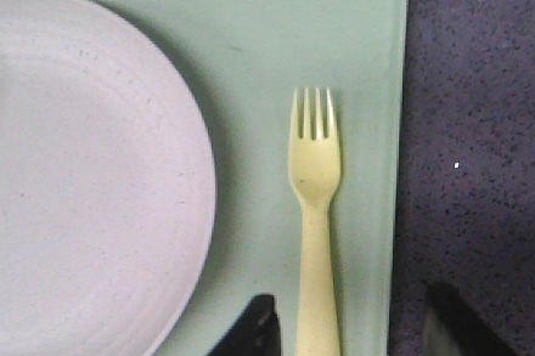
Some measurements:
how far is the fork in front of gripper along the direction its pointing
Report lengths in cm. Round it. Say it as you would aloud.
Seventeen centimetres
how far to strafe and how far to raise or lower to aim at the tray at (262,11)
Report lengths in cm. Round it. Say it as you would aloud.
Five centimetres left and four centimetres up
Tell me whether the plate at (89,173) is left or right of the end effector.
Left
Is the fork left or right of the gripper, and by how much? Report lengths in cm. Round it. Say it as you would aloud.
Two centimetres left
